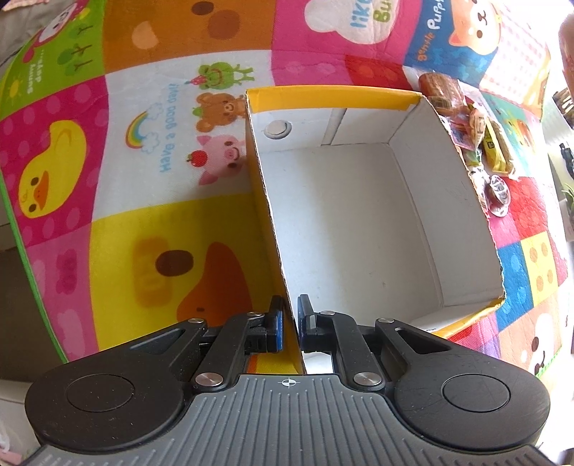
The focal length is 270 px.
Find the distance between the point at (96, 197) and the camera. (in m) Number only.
0.210
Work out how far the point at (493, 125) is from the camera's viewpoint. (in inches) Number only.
12.1
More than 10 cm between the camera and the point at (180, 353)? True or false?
false
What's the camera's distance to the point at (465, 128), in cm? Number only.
27.5
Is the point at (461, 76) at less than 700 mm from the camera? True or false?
true
